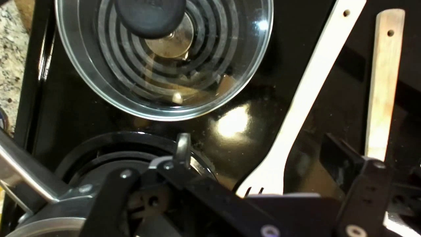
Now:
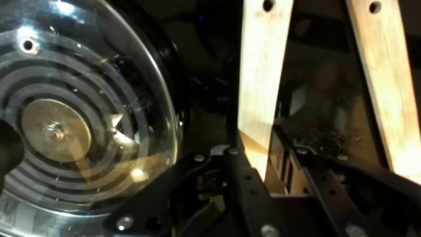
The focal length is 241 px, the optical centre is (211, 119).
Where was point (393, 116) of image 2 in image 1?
[381, 104]
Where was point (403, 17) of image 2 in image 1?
[404, 46]
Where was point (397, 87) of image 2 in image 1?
[389, 86]
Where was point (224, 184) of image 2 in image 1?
on the gripper
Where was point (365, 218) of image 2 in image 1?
on the gripper
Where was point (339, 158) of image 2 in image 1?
on the gripper
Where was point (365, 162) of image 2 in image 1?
on the gripper
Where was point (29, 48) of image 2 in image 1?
out of view
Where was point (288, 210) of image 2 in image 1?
on the gripper
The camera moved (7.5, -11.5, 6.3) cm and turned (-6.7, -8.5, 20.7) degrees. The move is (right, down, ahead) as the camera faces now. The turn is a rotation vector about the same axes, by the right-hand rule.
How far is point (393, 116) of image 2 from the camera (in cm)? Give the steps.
Same point in image 1: (381, 104)
Lens distortion: small
With the camera's turn undone = (381, 104) rotated by (6.7, 8.5, -20.7) degrees = (422, -4)
Shift in y = -4 - 116 = -120 px
Pixels from centre = -4 - 119 = -123 px
Depth = (focal length · move down - pixels from centre · move ahead) / shift = (241 · (-11.5) - (-123) · 6.3) / (-120) = (-2771.5 - (-774.9)) / (-120) = -1996.6 / (-120) = 16.6 cm
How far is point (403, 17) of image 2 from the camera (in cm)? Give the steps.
Same point in image 1: (404, 46)
Lens distortion: small
With the camera's turn undone = (404, 46) rotated by (6.7, 8.5, -20.7) degrees = (432, -85)
Shift in y = -85 - 17 = -102 px
Pixels from centre = -85 - 119 = -204 px
Depth = (focal length · move down - pixels from centre · move ahead) / shift = (241 · (-11.5) - (-204) · 6.3) / (-102) = (-2771.5 - (-1285.2)) / (-102) = -1486.3 / (-102) = 14.6 cm
